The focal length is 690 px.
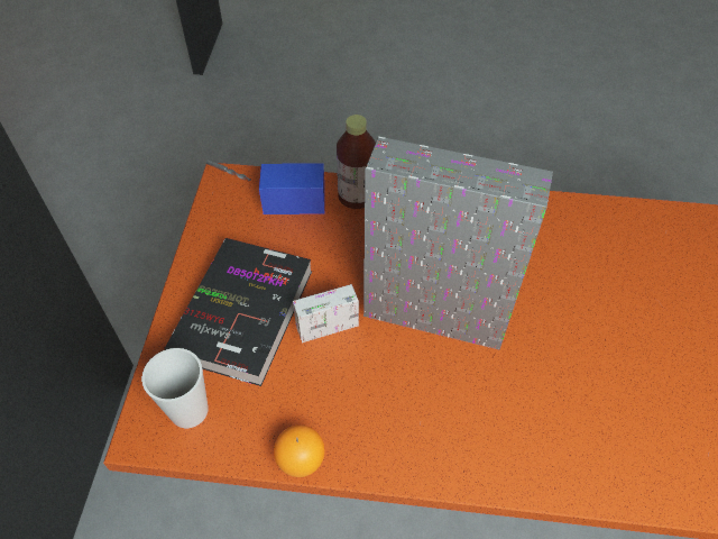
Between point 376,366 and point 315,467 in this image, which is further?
point 376,366

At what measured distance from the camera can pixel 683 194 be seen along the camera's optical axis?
88.71 inches

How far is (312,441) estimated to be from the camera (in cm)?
83.3

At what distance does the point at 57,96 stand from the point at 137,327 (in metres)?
1.105

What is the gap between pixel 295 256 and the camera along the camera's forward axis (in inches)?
40.51

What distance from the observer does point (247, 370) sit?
3.008 ft

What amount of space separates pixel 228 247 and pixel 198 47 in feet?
5.649

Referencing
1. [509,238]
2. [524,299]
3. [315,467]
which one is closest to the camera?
[509,238]

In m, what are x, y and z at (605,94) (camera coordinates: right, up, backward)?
(0.908, 0.643, -2.547)

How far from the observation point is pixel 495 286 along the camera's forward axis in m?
0.858

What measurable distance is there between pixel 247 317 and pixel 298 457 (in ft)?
0.752

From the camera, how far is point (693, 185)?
2.277 meters

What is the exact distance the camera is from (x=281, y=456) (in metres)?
0.829

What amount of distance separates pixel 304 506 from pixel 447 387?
2.843ft

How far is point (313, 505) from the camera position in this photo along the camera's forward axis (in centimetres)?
165.8

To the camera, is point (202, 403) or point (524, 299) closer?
point (202, 403)

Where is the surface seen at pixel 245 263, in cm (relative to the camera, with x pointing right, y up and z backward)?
(-16.8, 0.9, -102.2)

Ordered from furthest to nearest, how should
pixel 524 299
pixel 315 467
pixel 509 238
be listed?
pixel 524 299, pixel 315 467, pixel 509 238

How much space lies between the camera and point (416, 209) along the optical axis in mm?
787

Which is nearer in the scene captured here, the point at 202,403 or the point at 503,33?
the point at 202,403

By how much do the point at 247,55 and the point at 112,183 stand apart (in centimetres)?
77.7

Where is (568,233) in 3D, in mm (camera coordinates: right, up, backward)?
(331, 58, -1095)

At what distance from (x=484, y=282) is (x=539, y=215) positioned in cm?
14.5
